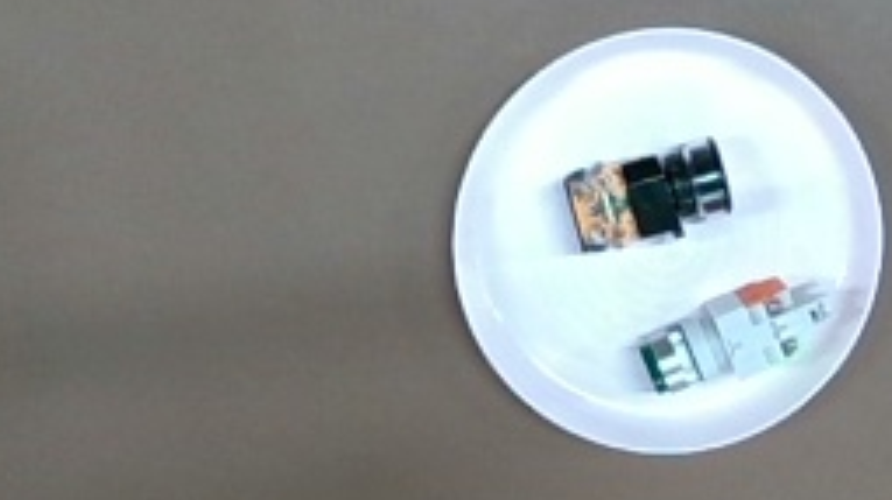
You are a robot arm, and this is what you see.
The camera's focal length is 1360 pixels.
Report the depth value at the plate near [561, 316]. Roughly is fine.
Approx. 603 mm.
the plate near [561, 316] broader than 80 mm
Yes.
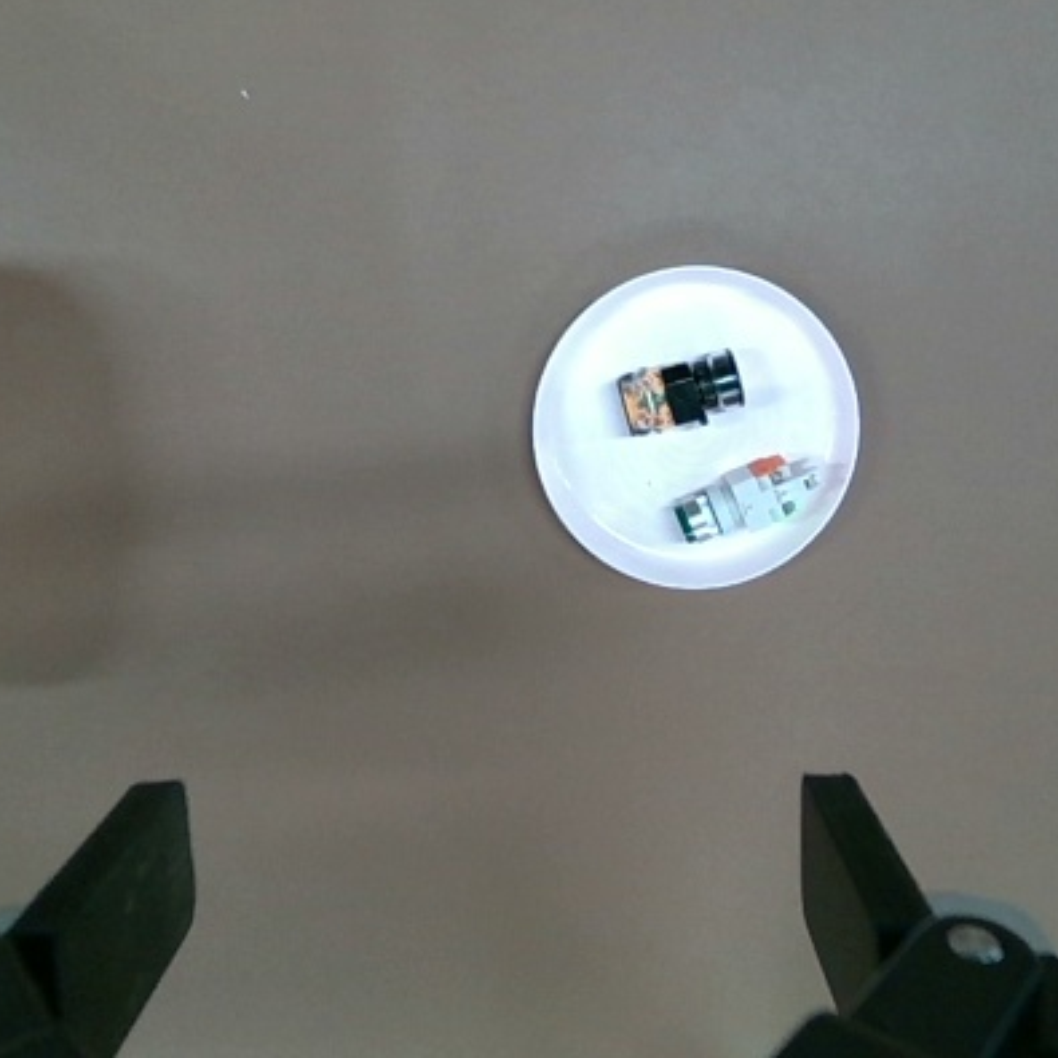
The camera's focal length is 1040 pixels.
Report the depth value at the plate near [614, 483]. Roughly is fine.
Approx. 608 mm.
